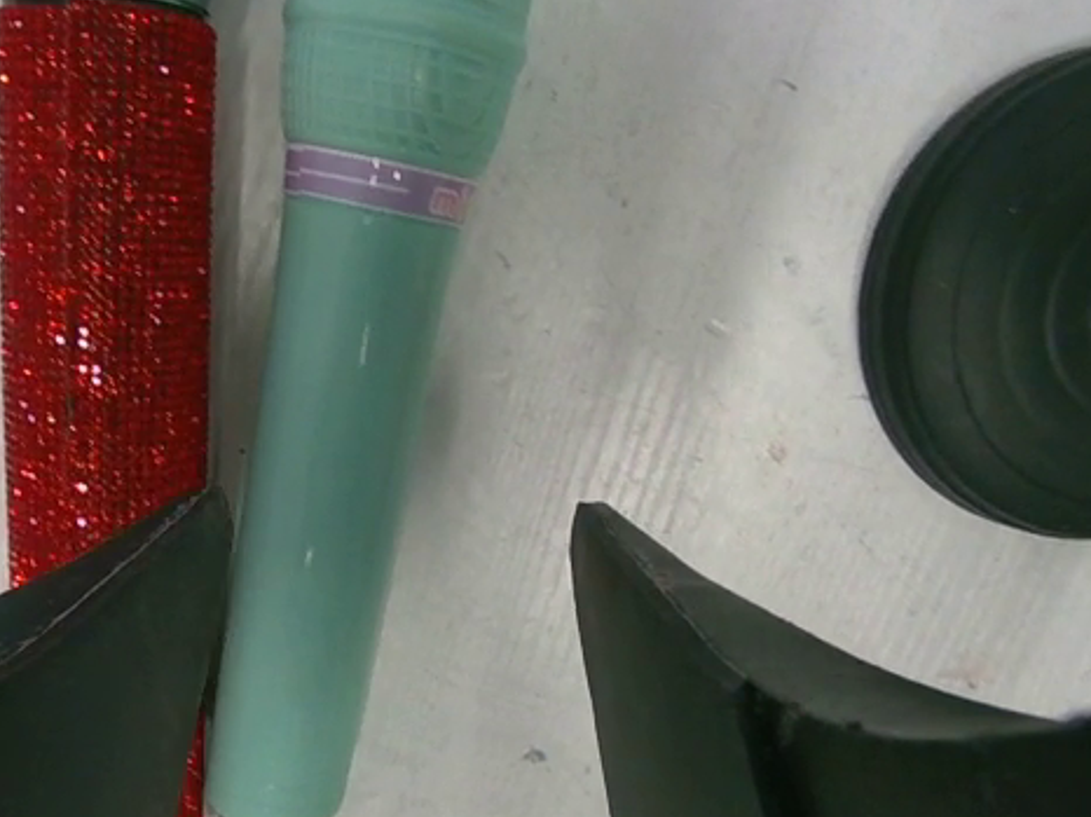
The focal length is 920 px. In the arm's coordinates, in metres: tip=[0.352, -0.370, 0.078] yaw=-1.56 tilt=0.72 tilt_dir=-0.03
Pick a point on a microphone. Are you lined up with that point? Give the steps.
Microphone: at (408, 10)
Where the gripper would land if lowered vertically: (396, 472)
Error right in the image ≈ 0.002 m
Error up in the image ≈ 0.082 m
Image right, in the arm's axes = (cos(yaw), sin(yaw)) = (cos(-1.56), sin(-1.56)) = (0.011, -1.000)
Image up, in the arm's axes = (-sin(yaw), cos(yaw)) = (1.000, 0.011)
Move = error right * image right + error up * image up = 0.002 * (0.011, -1.000) + 0.082 * (1.000, 0.011) = (0.082, -0.001) m
New position = tip + move = (0.352, -0.370) + (0.082, -0.001) = (0.434, -0.371) m
Length of the move = sqrt(0.082^2 + (-0.001)^2) = 0.082 m
Lined up (within 0.02 m)? 0.082 >= 0.02, so no
